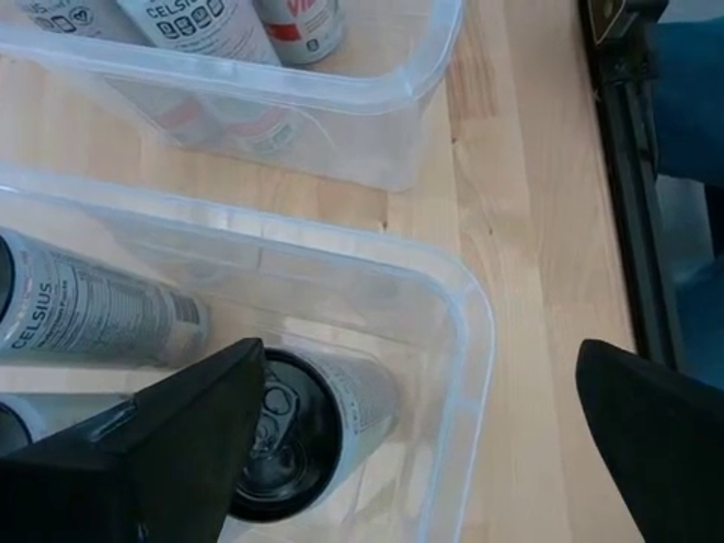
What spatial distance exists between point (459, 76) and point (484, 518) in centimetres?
29.3

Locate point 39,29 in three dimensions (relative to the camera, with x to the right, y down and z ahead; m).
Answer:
(-0.165, -0.124, 0.248)

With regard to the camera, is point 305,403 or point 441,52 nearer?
point 305,403

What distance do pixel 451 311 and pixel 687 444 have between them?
100mm

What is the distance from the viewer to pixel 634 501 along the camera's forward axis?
3.33 inches

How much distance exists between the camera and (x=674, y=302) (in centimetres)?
29.4

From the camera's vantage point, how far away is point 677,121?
0.544 m

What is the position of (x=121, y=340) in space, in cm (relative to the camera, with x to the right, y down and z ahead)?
(-12.3, 3.5, 24.8)

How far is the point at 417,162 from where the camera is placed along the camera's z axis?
32.4cm

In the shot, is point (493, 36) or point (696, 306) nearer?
point (493, 36)

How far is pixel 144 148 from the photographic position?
0.375 metres

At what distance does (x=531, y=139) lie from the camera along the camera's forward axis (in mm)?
333

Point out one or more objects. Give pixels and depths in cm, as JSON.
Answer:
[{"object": "cans", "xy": [41, 294], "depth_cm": 19.6}]

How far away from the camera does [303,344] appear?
1.063 ft

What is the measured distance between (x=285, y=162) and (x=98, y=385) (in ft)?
0.669

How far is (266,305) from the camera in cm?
32.6

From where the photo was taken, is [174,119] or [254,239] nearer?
[254,239]

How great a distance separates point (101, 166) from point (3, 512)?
1.278 feet
